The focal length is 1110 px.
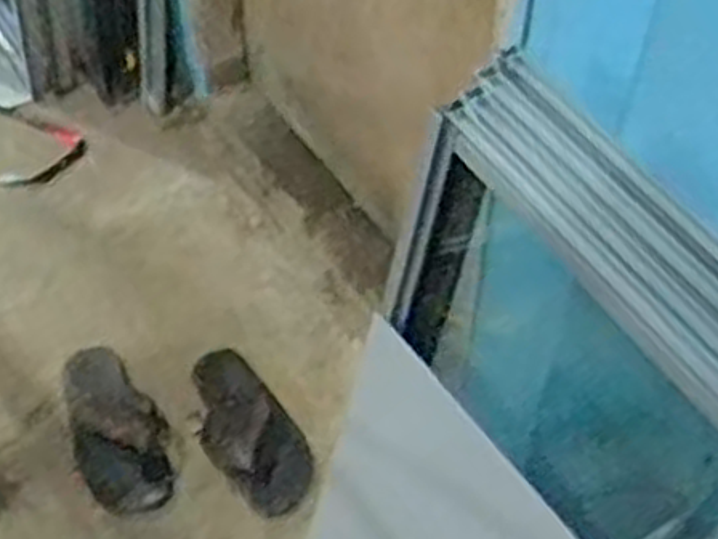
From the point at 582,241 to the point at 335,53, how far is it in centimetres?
92.5

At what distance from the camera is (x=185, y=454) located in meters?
1.595

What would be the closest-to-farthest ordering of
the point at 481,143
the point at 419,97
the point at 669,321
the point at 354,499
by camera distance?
1. the point at 669,321
2. the point at 481,143
3. the point at 354,499
4. the point at 419,97

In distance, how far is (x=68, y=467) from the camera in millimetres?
1594

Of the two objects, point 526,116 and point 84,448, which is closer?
point 526,116

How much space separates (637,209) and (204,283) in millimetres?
1127

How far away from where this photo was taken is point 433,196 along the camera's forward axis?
891 mm

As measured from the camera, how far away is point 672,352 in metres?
0.726

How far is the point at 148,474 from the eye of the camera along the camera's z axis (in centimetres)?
158.5

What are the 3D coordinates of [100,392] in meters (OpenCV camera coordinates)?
(-0.373, 0.177, 1.626)

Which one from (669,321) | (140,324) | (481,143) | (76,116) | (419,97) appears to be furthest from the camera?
(76,116)

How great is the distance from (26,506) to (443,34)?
2.820ft

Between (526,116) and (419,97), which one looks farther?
(419,97)

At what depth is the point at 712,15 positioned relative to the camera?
2.490ft

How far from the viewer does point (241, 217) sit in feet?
6.109

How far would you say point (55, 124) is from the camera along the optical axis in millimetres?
2077

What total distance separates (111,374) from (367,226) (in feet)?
1.644

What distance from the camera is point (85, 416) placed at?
1.616 m

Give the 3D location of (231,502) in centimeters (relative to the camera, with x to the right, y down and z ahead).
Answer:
(-17.8, 32.6, 156.6)

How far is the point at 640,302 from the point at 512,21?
1.171ft

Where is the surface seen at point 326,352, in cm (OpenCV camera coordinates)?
(-5.2, 13.0, 176.3)

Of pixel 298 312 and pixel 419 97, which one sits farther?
pixel 298 312

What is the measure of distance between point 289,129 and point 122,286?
388 mm
